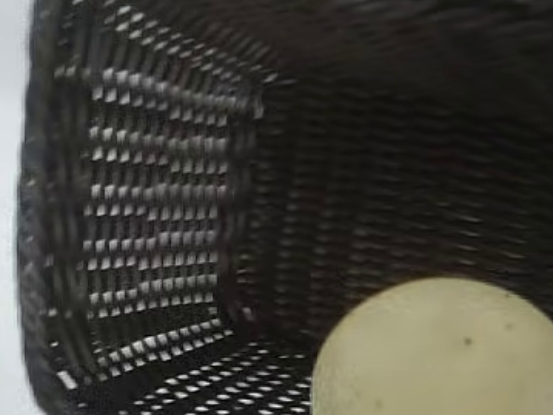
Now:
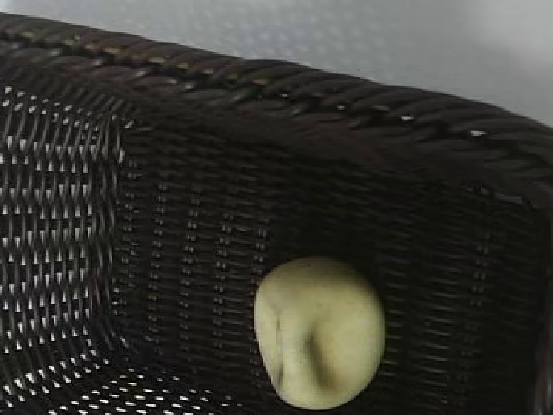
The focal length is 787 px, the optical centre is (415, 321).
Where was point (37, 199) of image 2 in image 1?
[171, 150]
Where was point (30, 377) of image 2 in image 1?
[149, 341]
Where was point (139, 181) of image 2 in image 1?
[277, 139]
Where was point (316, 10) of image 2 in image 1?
out of view
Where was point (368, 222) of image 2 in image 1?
[536, 188]
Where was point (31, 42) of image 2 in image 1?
out of view
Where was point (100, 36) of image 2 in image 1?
out of view
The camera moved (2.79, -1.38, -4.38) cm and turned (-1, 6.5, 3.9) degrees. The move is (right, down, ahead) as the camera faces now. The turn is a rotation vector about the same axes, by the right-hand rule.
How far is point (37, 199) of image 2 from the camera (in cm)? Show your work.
Same point in image 1: (171, 150)
Lens distortion: small
Without the rotation = (171, 150) rotated by (1, -6.5, -3.9) degrees = (56, 149)
Shift in y = 149 - 199 = -50 px
Pixels from centre = 149 - 321 = -172 px
Depth = (focal length * move down - pixels from centre * move ahead) / shift = (787 * (-1.38) - (-172) * (-4.38)) / (-50) = (-1086.06 - 753.36) / (-50) = -1839.42 / (-50) = 36.8 cm
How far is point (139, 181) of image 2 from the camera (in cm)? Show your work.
Same point in image 1: (277, 139)
Lens distortion: small
Without the rotation = (277, 139) rotated by (1, -6.5, -3.9) degrees = (169, 132)
Shift in y = 132 - 181 = -49 px
Pixels from centre = 132 - 321 = -189 px
Depth = (focal length * move down - pixels from centre * move ahead) / shift = (787 * (-1.38) - (-189) * (-4.38)) / (-49) = (-1086.06 - 827.82) / (-49) = -1913.88 / (-49) = 39.1 cm
